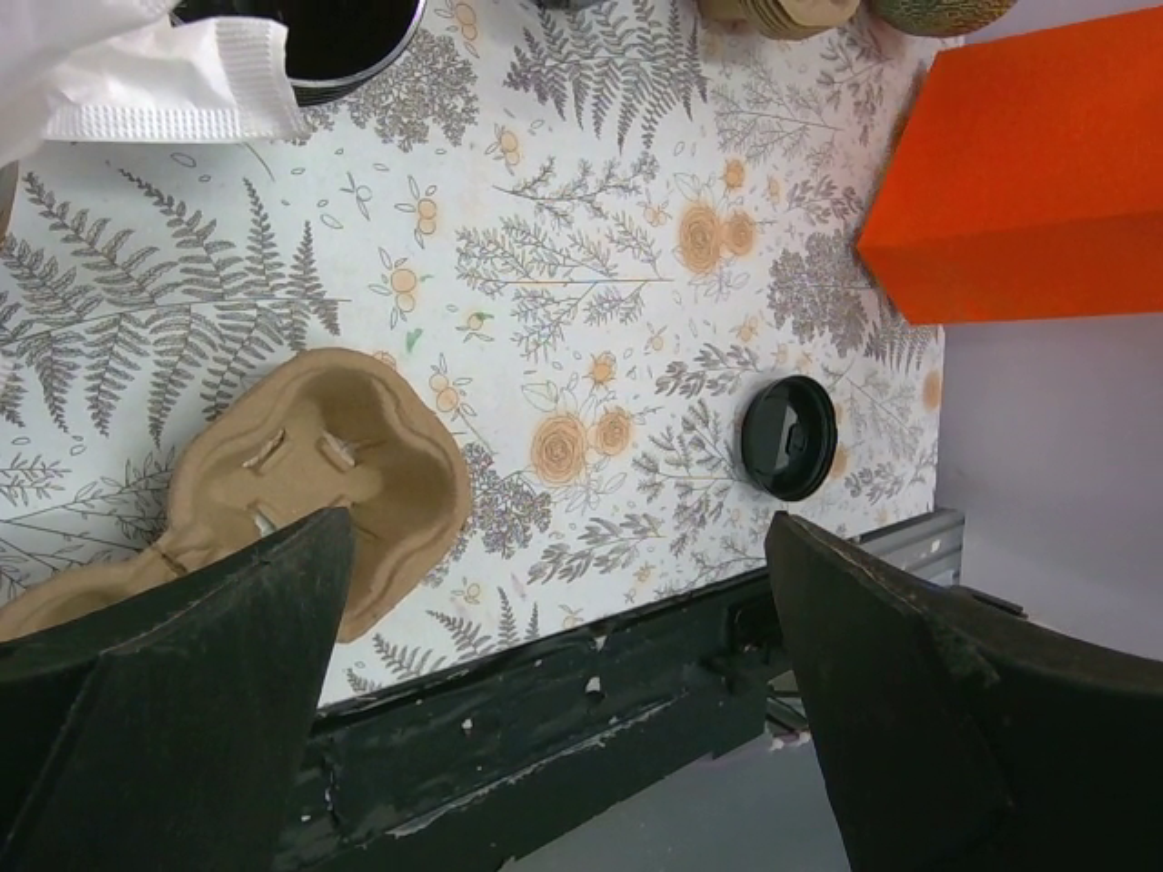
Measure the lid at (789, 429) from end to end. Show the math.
Actual size ≈ 8.9 cm
Opposite edges: (789, 378), (789, 500)
Apparent size = 500 - 378 = 122 px
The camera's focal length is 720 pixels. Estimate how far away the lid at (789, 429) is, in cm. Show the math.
Depth = focal length · actual size / apparent size = 720 · 8.9 / 122 = 52.5 cm
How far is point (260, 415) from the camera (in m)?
0.258
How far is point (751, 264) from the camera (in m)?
0.495
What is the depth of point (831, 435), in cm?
53.3
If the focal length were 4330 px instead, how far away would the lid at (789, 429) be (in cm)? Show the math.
Depth = focal length · actual size / apparent size = 4330 · 8.9 / 122 = 315.9 cm
